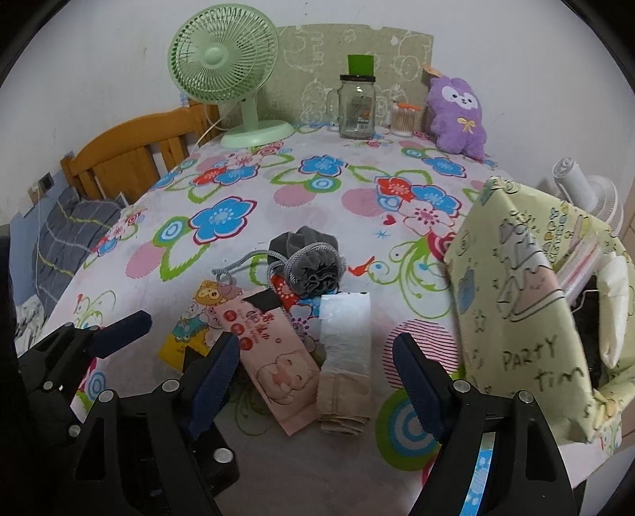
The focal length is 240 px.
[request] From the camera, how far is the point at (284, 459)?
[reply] Roughly 110 millimetres
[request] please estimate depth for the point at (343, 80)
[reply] Roughly 365 millimetres
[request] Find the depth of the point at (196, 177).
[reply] Roughly 363 millimetres
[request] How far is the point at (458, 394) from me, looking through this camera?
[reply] Roughly 63 millimetres
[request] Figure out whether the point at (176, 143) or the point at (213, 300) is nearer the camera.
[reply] The point at (213, 300)
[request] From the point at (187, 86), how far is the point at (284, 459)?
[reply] Roughly 552 millimetres
